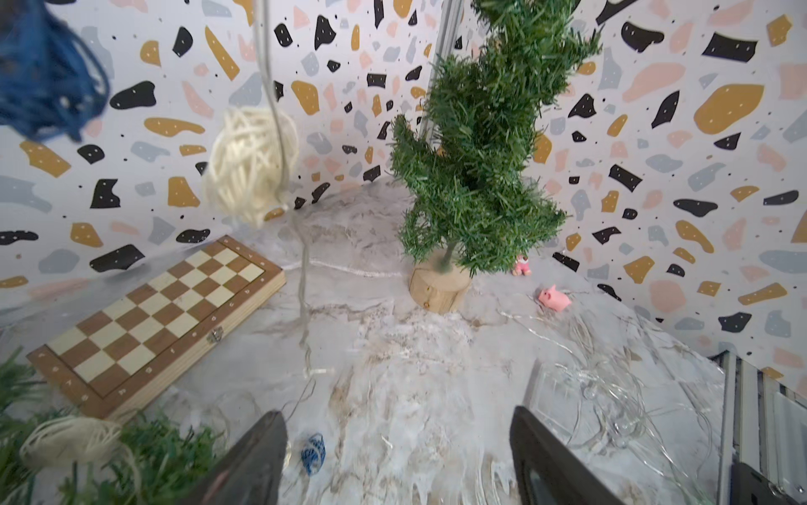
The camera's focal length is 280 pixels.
- Determine which is closer to the fingertips between the chessboard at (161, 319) and the small blue ball.
= small blue ball
